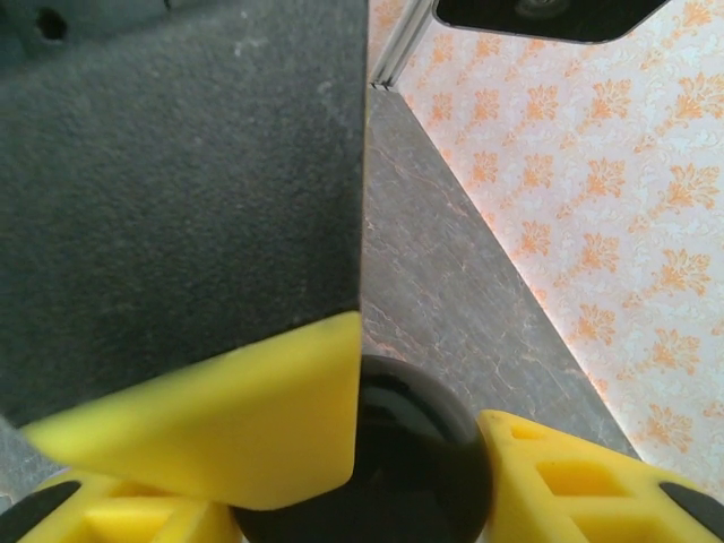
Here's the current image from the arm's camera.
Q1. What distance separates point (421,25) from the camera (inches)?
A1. approximately 30.1 in

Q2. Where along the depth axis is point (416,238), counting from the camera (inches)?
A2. approximately 22.6 in

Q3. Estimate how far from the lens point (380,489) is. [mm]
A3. approximately 70 mm

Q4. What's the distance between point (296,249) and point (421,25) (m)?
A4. approximately 0.834 m

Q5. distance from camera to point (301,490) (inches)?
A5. approximately 2.5 in

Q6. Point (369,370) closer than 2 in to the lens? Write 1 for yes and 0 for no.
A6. 0

